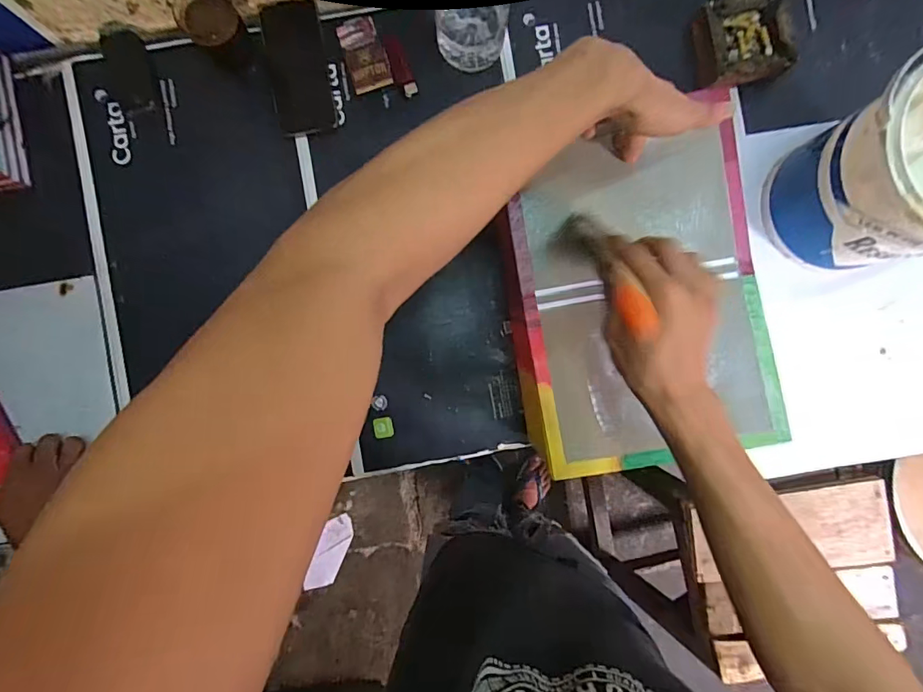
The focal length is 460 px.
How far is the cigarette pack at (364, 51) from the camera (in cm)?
60.4
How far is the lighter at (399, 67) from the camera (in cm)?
60.4
